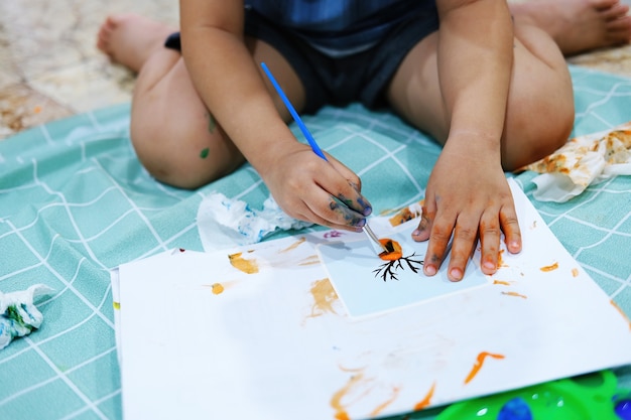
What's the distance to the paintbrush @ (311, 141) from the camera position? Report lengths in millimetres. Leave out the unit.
706
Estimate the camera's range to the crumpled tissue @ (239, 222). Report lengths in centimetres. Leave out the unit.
76.6
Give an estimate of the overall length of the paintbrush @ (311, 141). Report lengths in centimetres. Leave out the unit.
16.7
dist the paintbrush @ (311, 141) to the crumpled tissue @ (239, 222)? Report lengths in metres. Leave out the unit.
0.103
